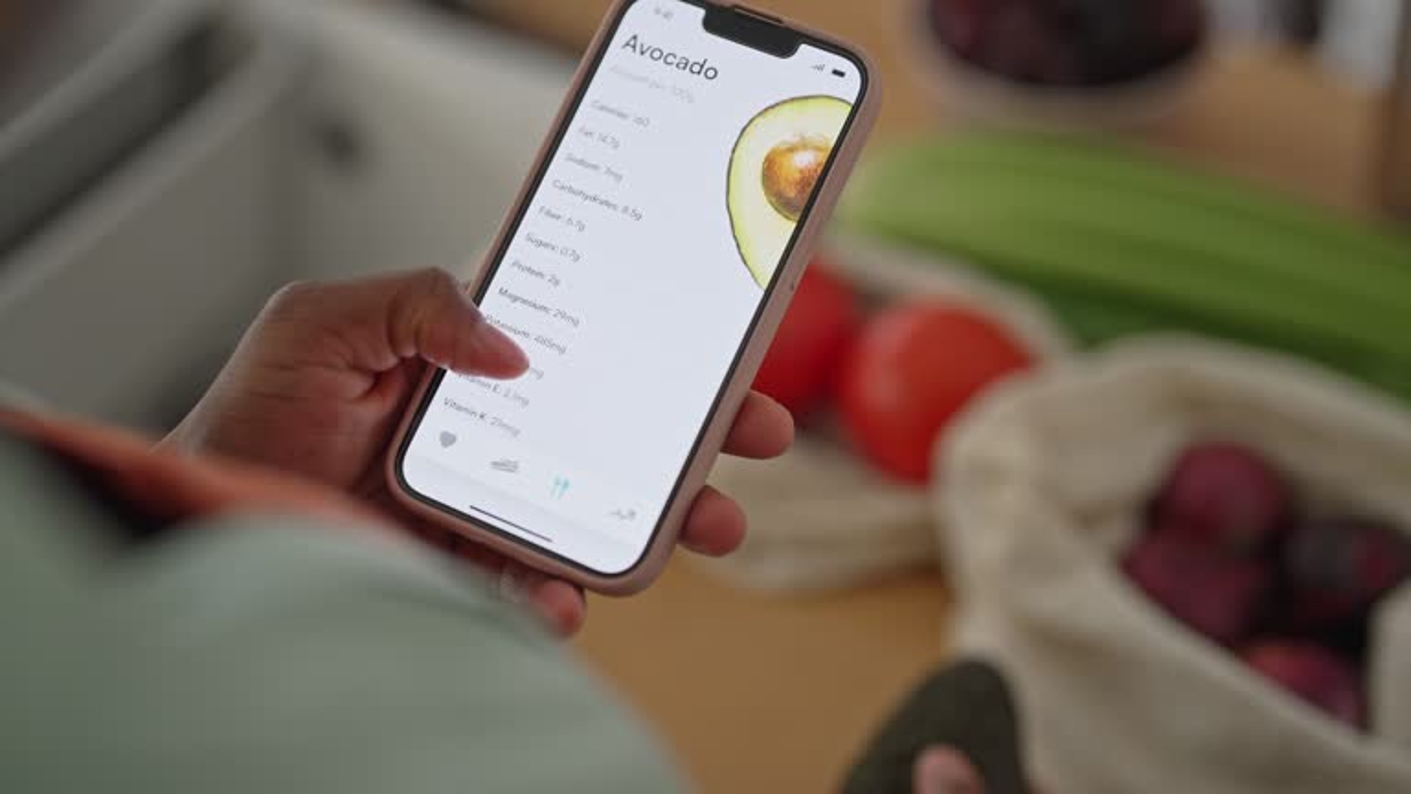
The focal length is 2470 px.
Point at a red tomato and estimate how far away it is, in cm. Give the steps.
Pixel: (919, 379)
Edge pixels: (855, 443), (983, 317)
Apparent size = √((983 - 855)² + (443 - 317)²) = 180 px
Real size ≈ 7.0 cm
Distance from the camera = focal length · real size / apparent size = 2470 · 7.0 / 180 = 96.1 cm
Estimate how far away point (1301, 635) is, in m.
0.901
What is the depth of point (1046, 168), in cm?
105.6
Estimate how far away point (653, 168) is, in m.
0.637
